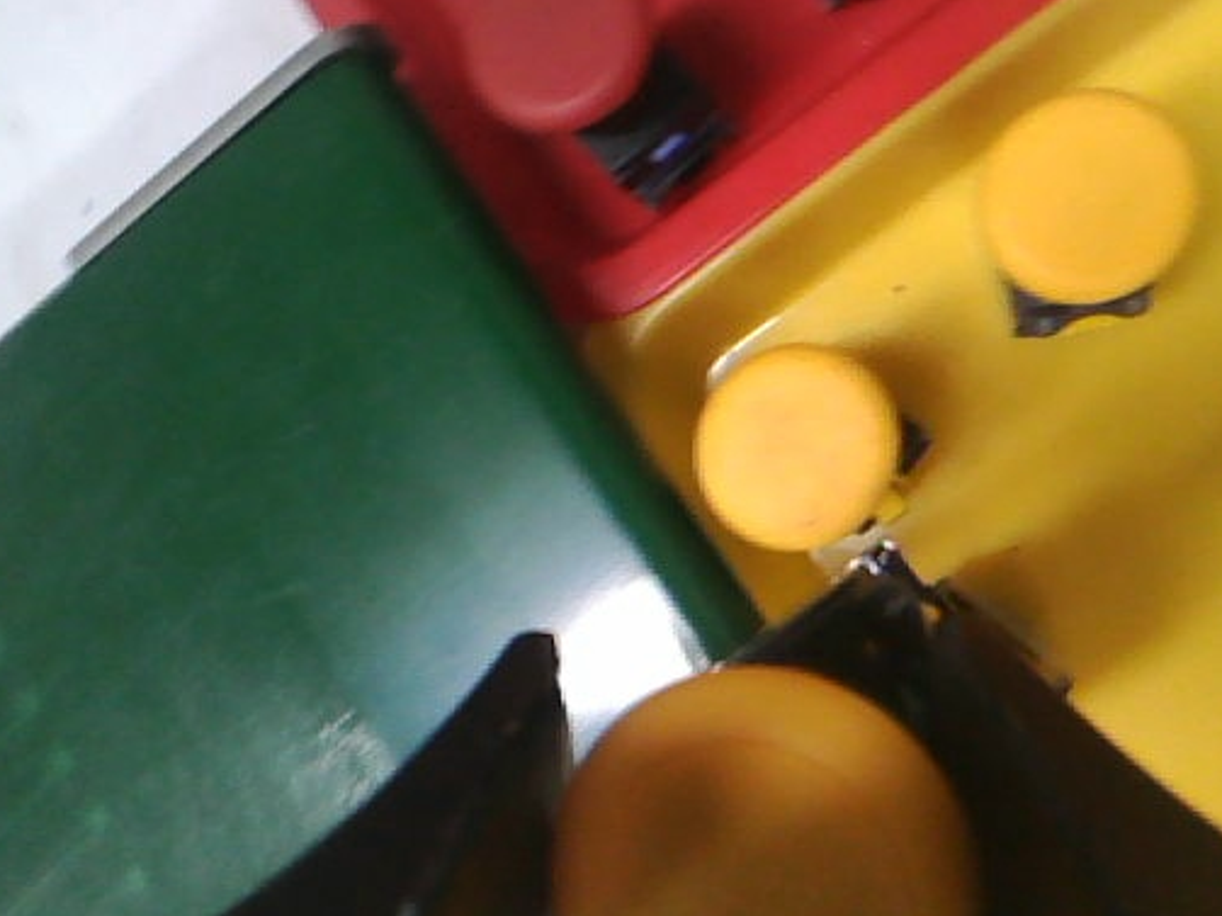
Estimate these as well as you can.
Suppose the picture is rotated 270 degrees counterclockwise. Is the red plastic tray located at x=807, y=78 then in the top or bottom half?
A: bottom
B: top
A
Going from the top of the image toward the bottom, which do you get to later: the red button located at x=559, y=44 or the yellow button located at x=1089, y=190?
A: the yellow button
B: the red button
A
